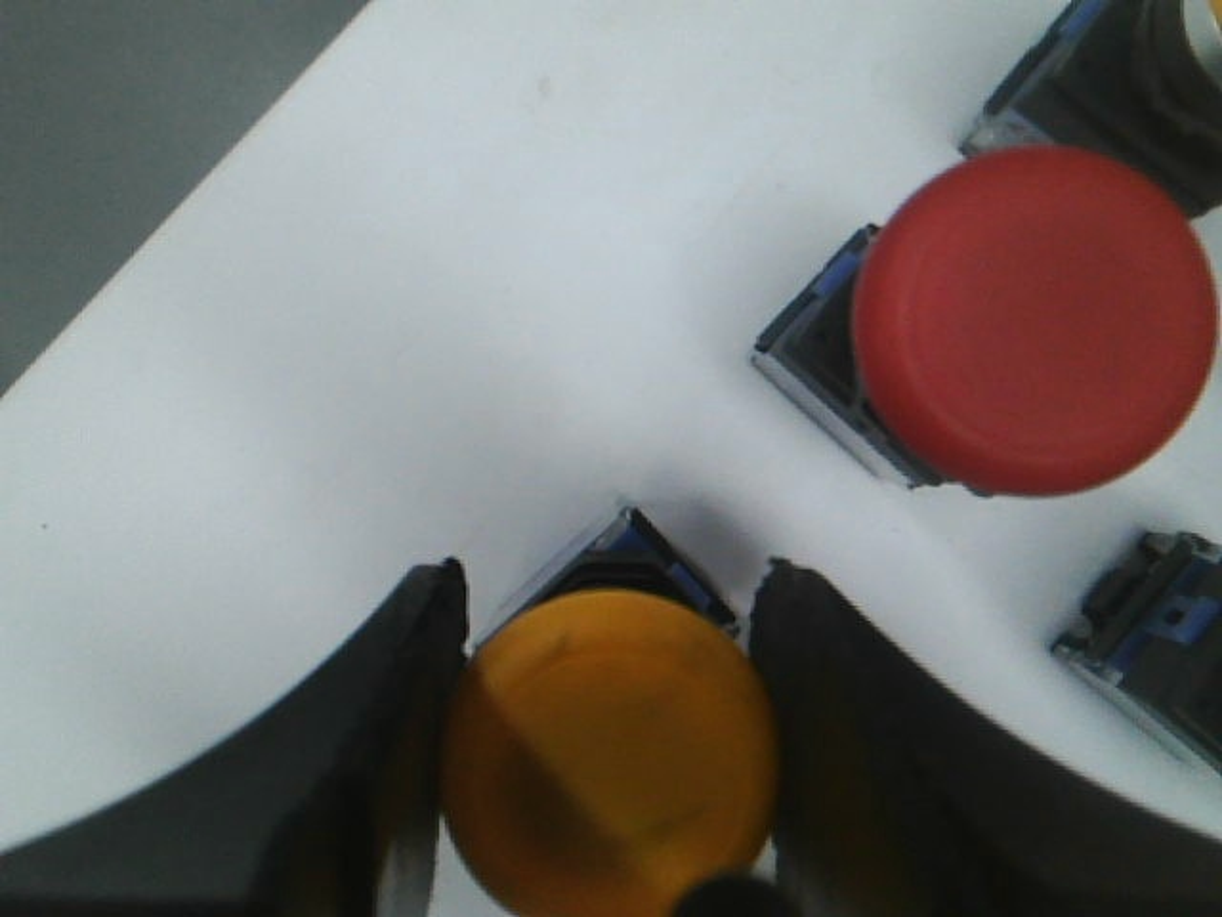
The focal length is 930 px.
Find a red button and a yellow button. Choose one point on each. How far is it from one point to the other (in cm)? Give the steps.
Red button: pixel (1037, 300), depth ≈ 10.1 cm
Yellow button: pixel (608, 772), depth ≈ 10.1 cm
Difference in the image plane ≈ 6.9 cm
Depth difference = 10.1 - 10.1 = 0.0 cm
Total distance = √(difference in the image plane² + depth difference²) = √(6.9² + 0.0²) = 6.9 cm
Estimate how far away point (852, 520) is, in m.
0.176
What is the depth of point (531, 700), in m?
0.103
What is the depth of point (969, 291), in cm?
10.1
